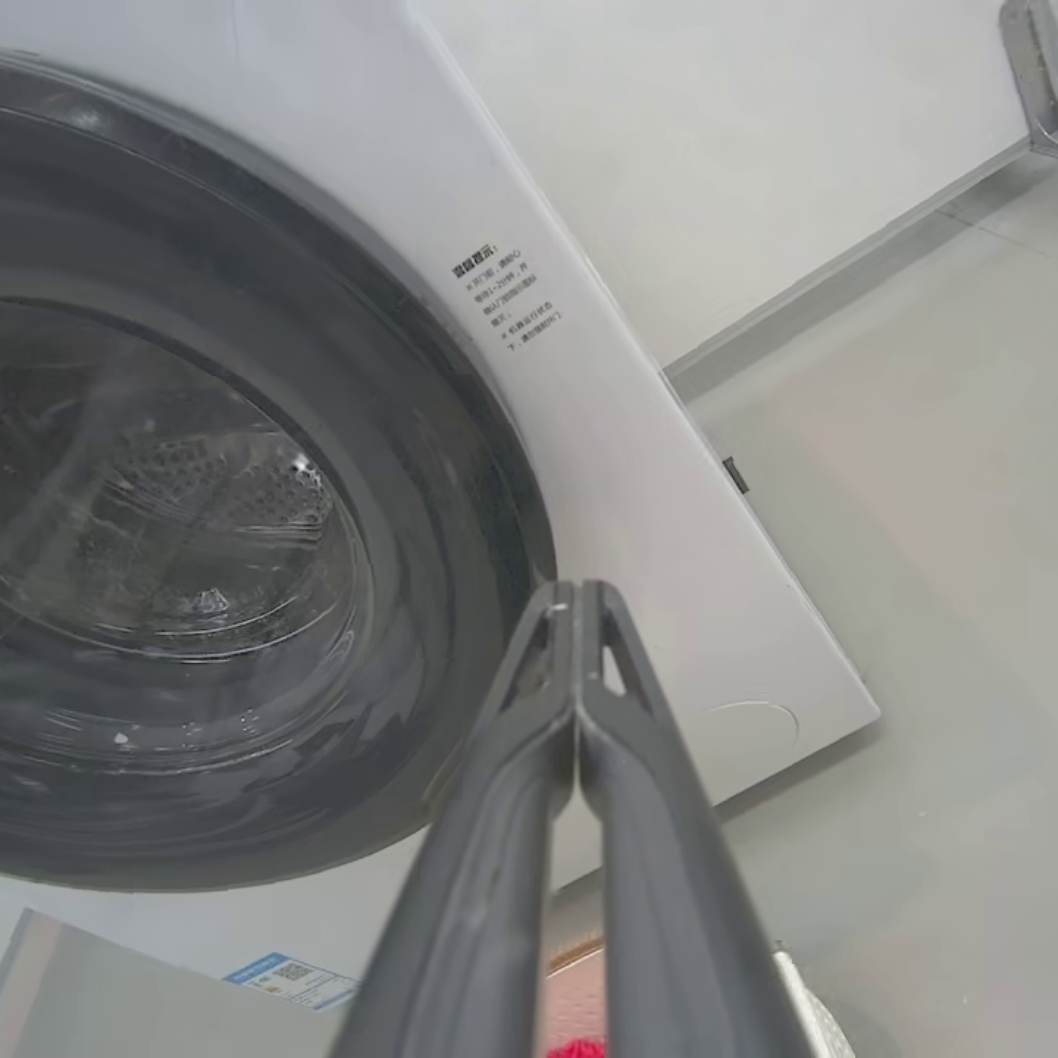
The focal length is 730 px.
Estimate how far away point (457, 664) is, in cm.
40.3
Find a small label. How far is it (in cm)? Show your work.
Pixel: (495, 276)
Edge pixels: (479, 249), (537, 337)
Span in pixels = √((537 - 479)² + (337 - 249)²) = 105 px
Physical span ≈ 4.5 cm
Distance from the camera = focal length × physical span / span in pixels = 730 × 4.5 / 105 = 31.3 cm
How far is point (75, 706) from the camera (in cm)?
44.7
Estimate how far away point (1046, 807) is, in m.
0.466
